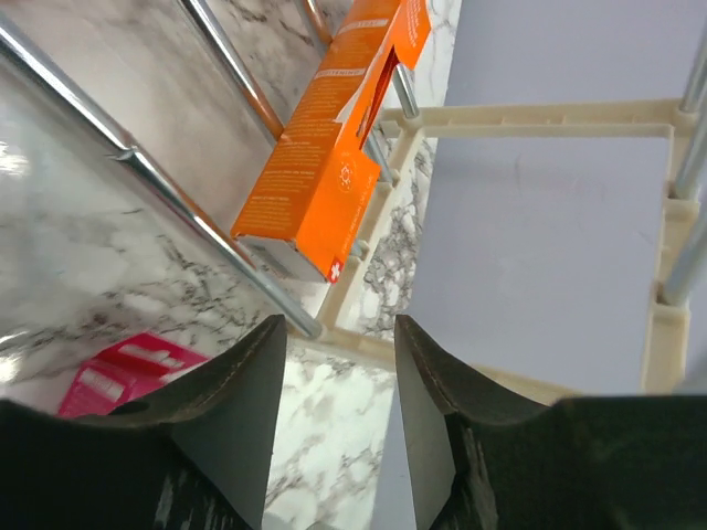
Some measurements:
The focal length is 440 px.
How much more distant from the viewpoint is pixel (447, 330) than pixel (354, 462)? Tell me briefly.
Pixel (447, 330) is more remote from the camera than pixel (354, 462) by 0.085 m.
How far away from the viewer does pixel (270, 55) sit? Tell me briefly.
Pixel (270, 55) lies at roughly 0.215 m from the camera.
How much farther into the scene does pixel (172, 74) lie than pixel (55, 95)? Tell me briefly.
Behind pixel (55, 95), at a greater camera distance, sits pixel (172, 74), by 0.049 m.
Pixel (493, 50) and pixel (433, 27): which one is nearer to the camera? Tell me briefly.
In the depth comparison of pixel (493, 50) and pixel (433, 27), the closer one is pixel (433, 27).
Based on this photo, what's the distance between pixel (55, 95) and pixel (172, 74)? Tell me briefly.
From pixel (55, 95) to pixel (172, 74) it is 0.058 m.
